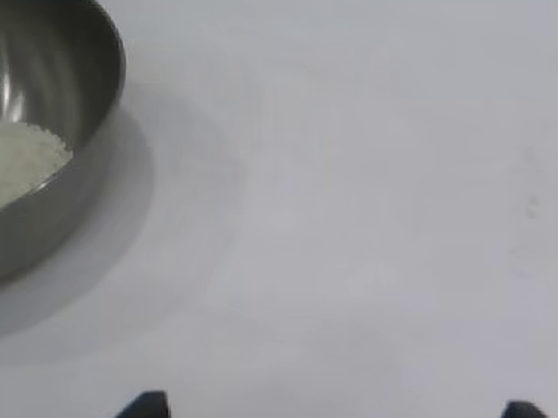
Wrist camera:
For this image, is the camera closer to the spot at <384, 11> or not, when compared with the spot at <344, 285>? Nope.
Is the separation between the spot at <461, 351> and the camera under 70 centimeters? Yep.
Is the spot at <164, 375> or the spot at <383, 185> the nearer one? spot at <164, 375>
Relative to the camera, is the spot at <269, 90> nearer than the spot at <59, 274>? Nope.
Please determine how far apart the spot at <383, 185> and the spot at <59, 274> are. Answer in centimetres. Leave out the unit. 18.8
